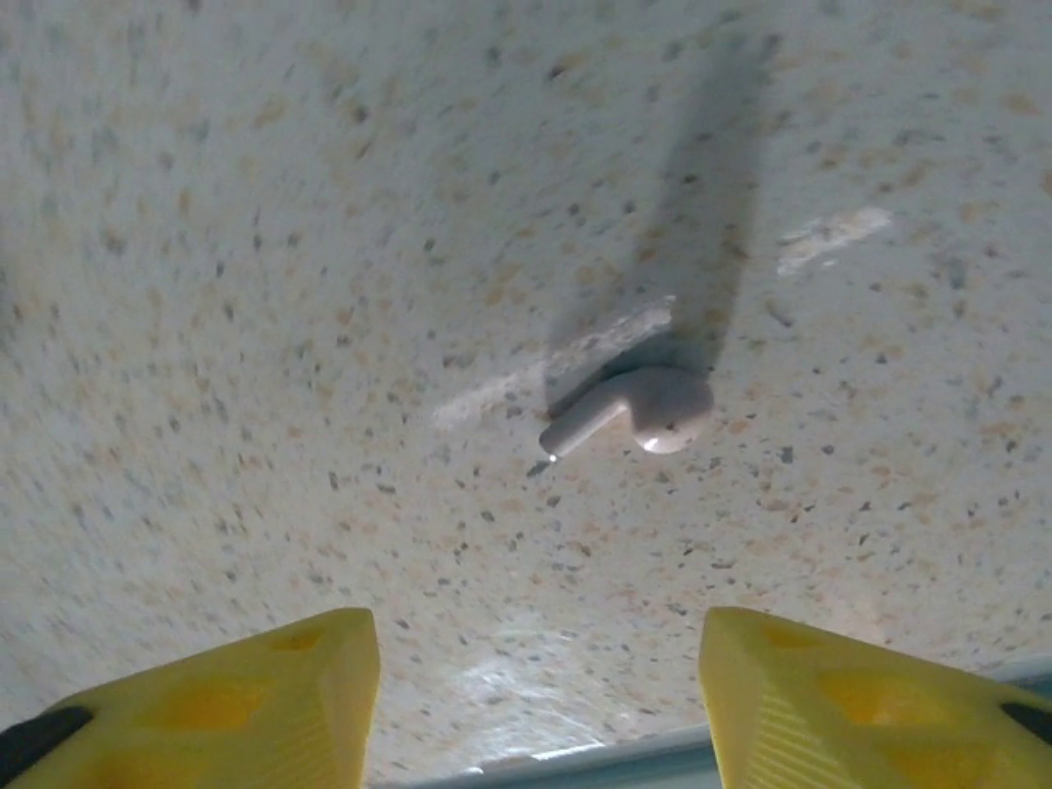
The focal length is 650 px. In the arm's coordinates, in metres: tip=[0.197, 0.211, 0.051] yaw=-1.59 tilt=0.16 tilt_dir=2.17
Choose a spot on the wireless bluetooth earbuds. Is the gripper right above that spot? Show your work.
Wireless bluetooth earbuds: at (633, 411)
Where the gripper would land: (564, 461)
Offset right in the image ≈ 0.012 m
Offset up in the image ≈ 0.018 m
Image right, in the arm's axes = (cos(yaw), sin(yaw)) = (cos(-1.59), sin(-1.59)) = (-0.019, -1.000)
Image up, in the arm's axes = (-sin(yaw), cos(yaw)) = (1.000, -0.019)
Move = offset right × image right + offset up × image up = 0.012 × (-0.019, -1.000) + 0.018 × (1.000, -0.019) = (0.018, -0.012) m
Target = tip + move = (0.197, 0.211) + (0.018, -0.012) = (0.215, 0.199) m
Distance to move = √(0.018² + (-0.012)²) = 0.022 m
Lined up (within 0.02 m)? 0.022 ≥ 0.02, so no
